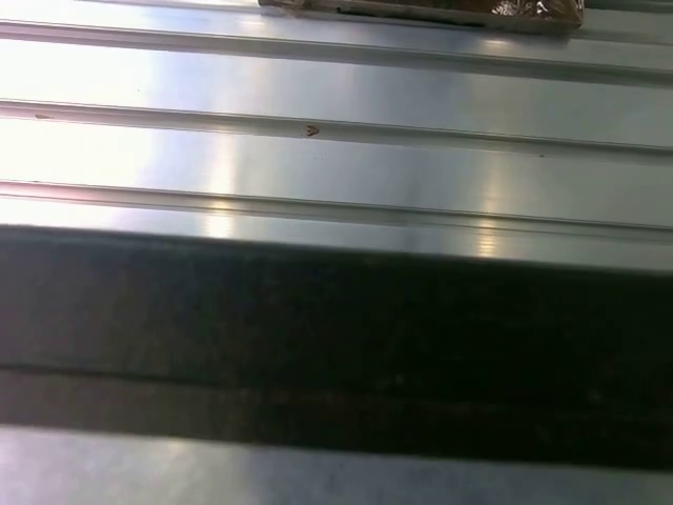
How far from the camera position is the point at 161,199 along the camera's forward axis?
0.201 meters

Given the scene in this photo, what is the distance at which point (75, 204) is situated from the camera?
20.0 centimetres

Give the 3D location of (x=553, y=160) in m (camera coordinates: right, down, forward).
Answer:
(0.108, -0.048, 0.204)

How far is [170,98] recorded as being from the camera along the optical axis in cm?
20.6

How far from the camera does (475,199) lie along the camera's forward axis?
20.2 cm

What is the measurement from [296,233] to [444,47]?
4.68 inches

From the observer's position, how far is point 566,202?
20.1 centimetres

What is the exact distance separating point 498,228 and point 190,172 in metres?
0.151

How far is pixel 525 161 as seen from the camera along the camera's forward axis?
0.670 ft

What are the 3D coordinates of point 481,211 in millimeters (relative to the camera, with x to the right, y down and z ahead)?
(71, -22, 201)

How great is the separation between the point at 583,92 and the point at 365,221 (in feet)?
0.424

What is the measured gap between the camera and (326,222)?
201mm

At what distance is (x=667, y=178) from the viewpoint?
20.4 centimetres

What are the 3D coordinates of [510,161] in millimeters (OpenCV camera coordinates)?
(87, -47, 204)

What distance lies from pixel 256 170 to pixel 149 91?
2.66 inches

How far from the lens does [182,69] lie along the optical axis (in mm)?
207

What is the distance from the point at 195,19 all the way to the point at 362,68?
88 millimetres
